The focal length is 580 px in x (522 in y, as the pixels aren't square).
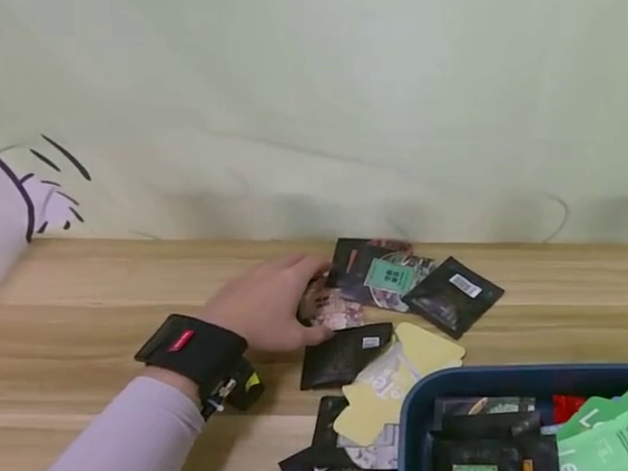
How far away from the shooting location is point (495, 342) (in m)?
0.575

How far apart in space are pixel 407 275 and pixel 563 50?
0.307 metres

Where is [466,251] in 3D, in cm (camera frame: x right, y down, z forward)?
(17.8, 2.1, 66.1)

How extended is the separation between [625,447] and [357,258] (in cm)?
34.9

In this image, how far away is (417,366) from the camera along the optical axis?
0.556m

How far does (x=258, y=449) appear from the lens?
53.7 cm

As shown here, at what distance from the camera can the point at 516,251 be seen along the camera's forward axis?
65.5 cm

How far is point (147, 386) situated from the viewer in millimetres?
476

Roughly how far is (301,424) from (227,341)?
0.121 meters

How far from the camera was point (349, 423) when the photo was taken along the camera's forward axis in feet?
1.748

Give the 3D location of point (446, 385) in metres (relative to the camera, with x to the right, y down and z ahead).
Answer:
(0.118, 0.149, 0.506)

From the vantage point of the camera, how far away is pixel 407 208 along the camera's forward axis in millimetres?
653

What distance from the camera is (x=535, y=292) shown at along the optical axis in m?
0.607

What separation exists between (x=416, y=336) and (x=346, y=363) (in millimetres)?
77

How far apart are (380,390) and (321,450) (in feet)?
0.253

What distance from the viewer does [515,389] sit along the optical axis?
497 mm

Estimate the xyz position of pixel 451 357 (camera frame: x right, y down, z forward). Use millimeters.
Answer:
(136, 136, 563)
